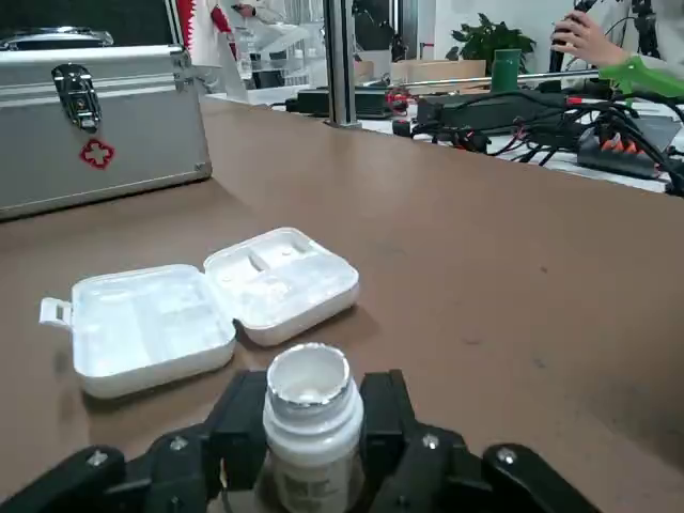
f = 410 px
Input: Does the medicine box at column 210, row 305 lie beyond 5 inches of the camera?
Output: Yep.
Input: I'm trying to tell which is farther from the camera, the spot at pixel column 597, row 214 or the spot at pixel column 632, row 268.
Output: The spot at pixel column 597, row 214.
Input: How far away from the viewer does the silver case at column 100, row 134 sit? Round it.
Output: Approx. 18 inches.
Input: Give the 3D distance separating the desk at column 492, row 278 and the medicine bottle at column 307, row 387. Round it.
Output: Approx. 8 inches.
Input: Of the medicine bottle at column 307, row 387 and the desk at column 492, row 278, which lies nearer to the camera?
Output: The medicine bottle.
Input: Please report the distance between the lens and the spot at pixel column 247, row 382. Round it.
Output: Approx. 5 inches.
